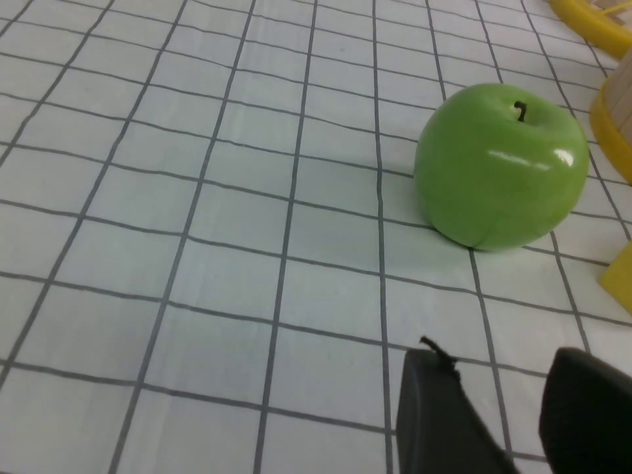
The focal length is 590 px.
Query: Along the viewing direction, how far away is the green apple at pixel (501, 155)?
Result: The depth is 260 mm.
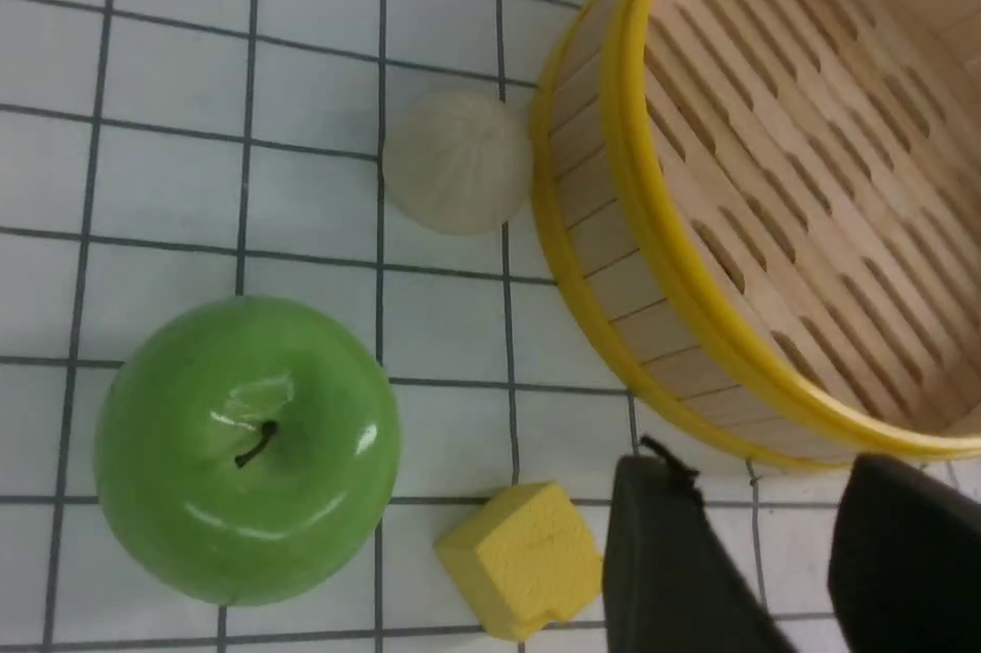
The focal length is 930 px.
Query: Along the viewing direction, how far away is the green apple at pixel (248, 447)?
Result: The depth is 220 mm.
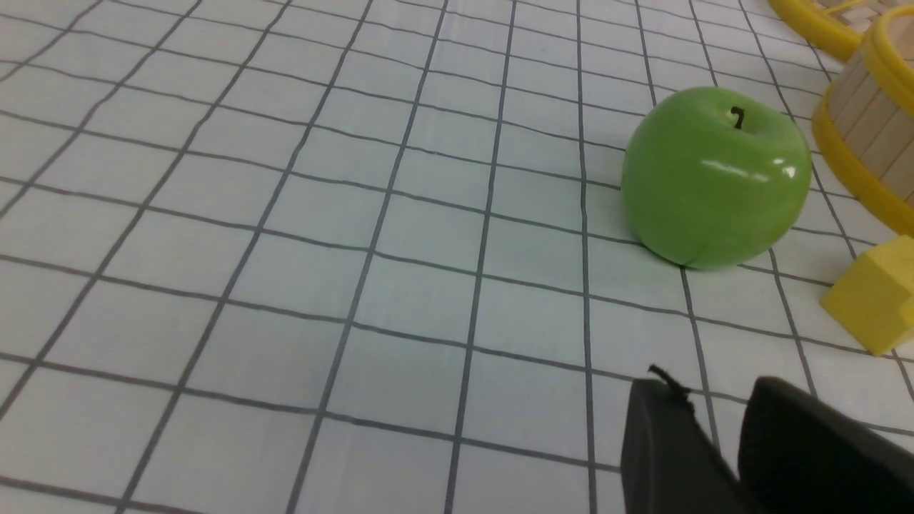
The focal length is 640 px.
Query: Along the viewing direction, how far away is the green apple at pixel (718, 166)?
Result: The depth is 259 mm.
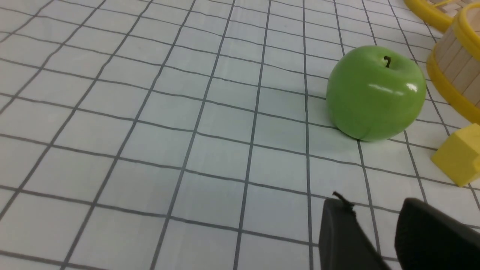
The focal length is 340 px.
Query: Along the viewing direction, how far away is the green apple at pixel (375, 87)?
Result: The depth is 259 mm.
